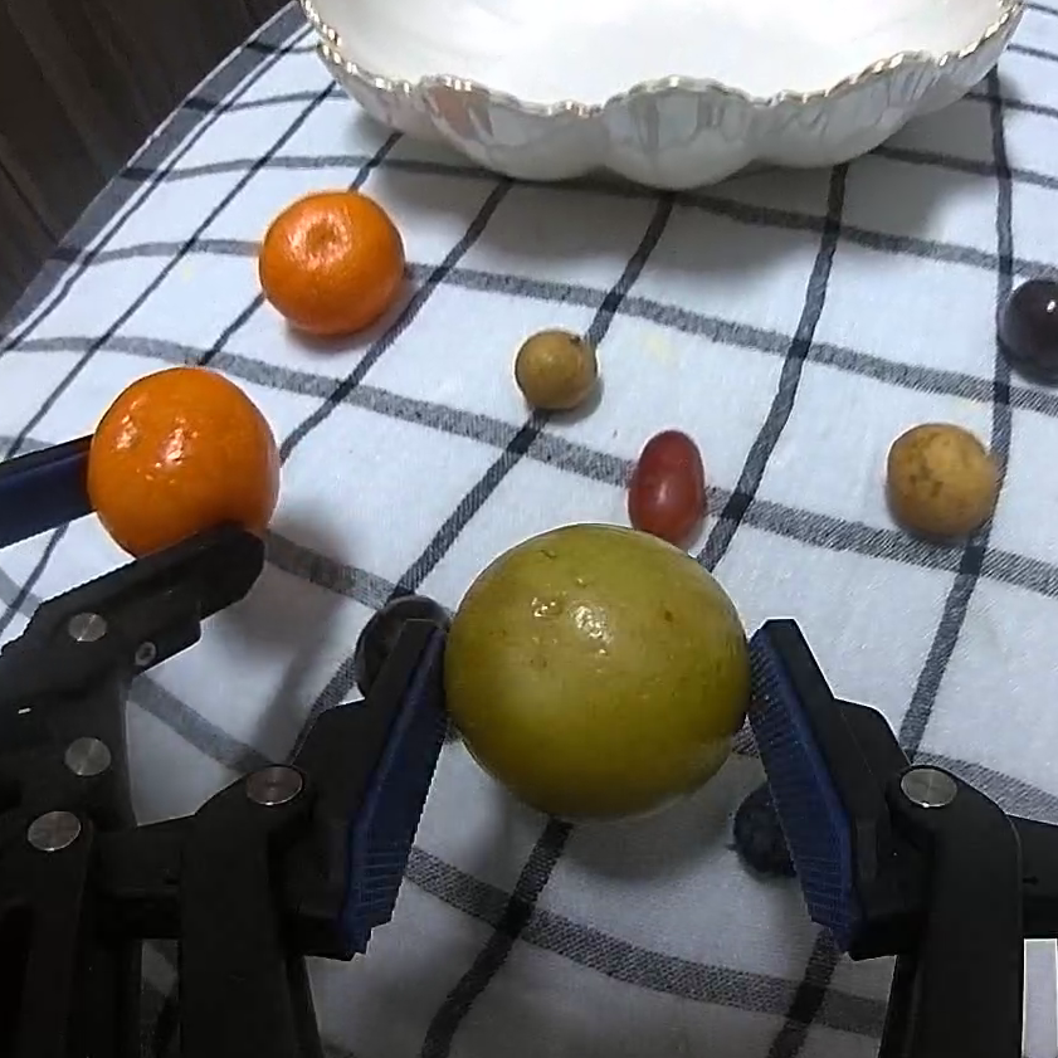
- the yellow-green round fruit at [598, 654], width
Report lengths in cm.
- About 4.2 cm
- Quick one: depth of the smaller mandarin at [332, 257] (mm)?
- About 219 mm
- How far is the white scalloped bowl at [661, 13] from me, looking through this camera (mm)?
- About 330 mm
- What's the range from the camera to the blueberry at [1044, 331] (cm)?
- About 18.4 cm
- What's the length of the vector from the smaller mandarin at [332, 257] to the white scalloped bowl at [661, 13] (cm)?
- About 21.4 cm
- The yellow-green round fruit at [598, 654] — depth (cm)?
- About 9.7 cm
